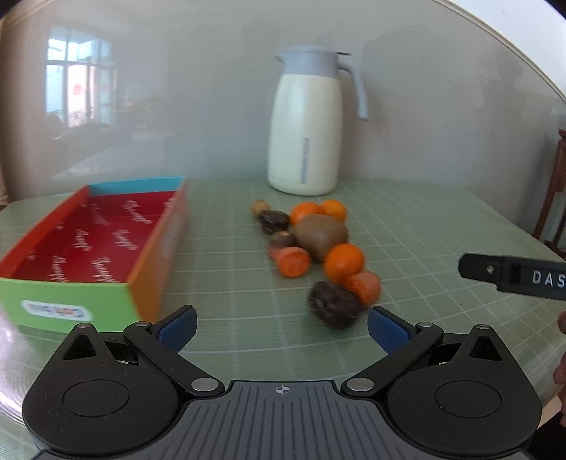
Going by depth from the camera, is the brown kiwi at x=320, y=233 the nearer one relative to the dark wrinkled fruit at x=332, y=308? nope
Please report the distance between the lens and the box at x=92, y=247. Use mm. approx. 267 millimetres
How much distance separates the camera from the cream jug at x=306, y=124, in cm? approx. 38.9 centimetres
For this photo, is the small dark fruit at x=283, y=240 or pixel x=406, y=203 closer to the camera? the small dark fruit at x=283, y=240
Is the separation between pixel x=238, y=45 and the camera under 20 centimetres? nope
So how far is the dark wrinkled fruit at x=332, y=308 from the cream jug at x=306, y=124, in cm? approx. 31.4 centimetres
